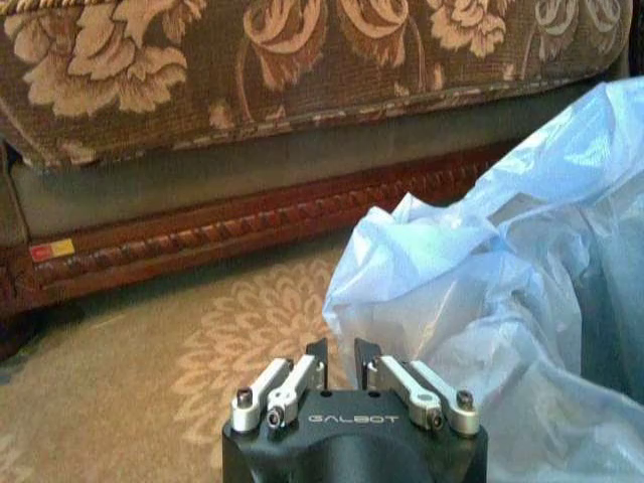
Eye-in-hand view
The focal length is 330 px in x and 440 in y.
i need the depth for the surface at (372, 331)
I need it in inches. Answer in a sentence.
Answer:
The depth is 8.0 in.
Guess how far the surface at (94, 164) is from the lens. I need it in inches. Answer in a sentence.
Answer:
That's 18.2 in.
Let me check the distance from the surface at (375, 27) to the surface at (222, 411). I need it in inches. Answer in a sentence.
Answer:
They're about 20.4 in apart.
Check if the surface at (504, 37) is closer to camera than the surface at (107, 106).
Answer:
nope
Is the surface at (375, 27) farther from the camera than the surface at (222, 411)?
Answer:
yep
